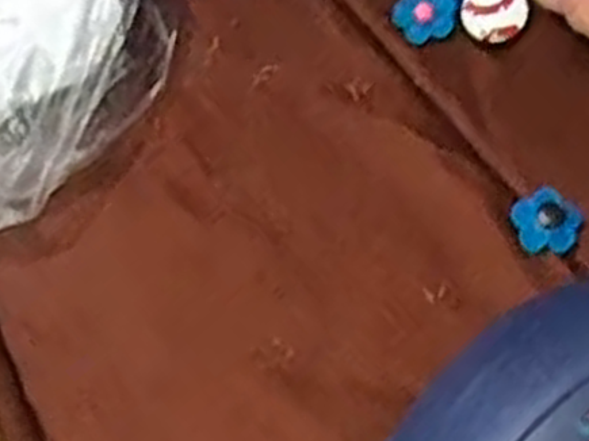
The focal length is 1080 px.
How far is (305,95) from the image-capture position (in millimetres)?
448

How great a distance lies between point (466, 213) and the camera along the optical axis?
0.42m

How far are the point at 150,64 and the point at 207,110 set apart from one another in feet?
0.11

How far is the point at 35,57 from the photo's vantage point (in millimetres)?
430

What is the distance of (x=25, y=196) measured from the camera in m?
0.42

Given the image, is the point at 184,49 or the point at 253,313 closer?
the point at 253,313

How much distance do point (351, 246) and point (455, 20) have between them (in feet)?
0.35

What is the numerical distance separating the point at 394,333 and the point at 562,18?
0.474 ft

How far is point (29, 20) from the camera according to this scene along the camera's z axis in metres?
0.43

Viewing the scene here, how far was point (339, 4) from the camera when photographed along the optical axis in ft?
1.52

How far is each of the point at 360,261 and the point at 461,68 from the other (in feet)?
0.30

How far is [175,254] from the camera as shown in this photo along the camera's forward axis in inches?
16.93

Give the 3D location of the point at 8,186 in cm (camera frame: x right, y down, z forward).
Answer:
(-11.0, -1.3, 41.6)

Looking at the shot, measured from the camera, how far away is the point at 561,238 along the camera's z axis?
40.4 centimetres

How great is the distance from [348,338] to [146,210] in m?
0.10

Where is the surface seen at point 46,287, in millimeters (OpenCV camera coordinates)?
(-99, 27, 432)

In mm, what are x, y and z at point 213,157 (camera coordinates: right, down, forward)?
(-33, -26, 442)

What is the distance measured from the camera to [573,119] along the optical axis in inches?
16.73

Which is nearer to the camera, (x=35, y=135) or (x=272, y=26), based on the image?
(x=35, y=135)

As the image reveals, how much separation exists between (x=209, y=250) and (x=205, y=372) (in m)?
0.05
